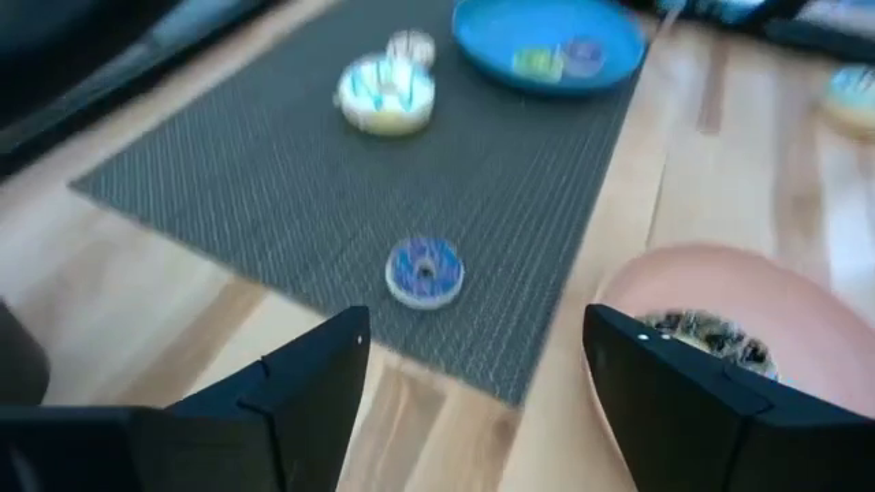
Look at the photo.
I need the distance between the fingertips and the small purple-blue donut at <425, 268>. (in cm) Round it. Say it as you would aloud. eighteen centimetres
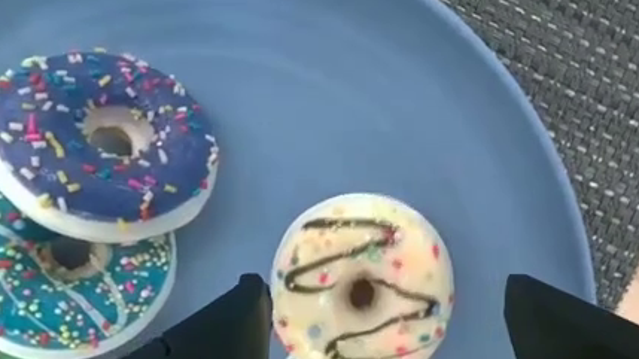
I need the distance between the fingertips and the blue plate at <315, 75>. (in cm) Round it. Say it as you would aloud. six centimetres
